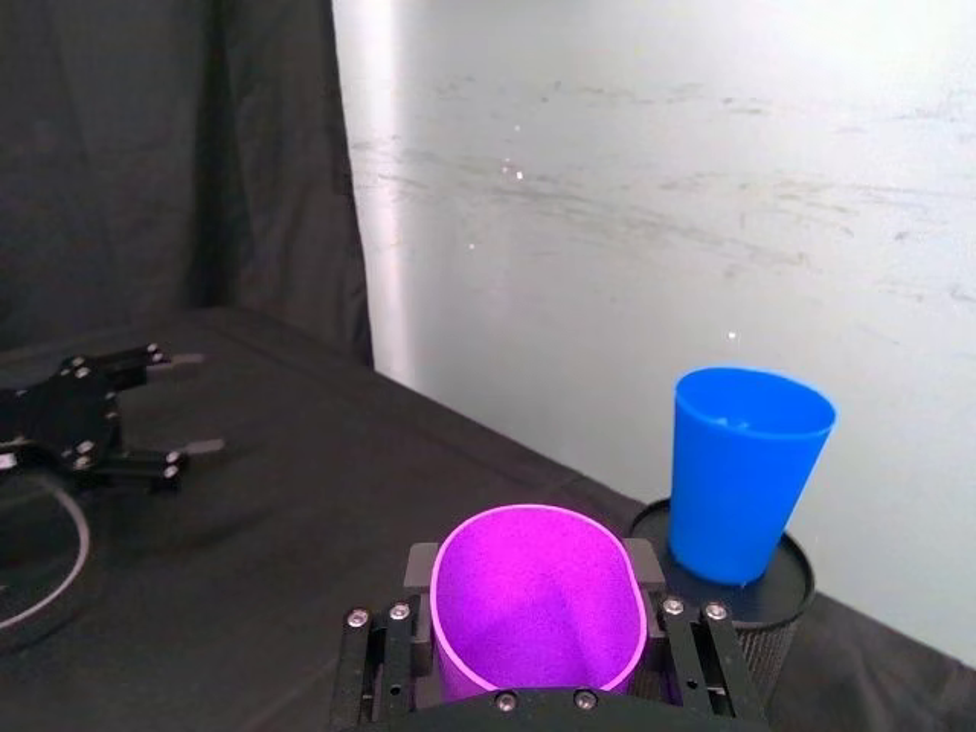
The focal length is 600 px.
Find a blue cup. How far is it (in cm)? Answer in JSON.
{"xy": [729, 526], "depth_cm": 24.7}
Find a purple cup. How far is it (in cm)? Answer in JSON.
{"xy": [537, 606], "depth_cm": 16.7}
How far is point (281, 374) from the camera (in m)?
0.647
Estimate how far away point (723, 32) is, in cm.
58.9
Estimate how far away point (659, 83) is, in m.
0.646
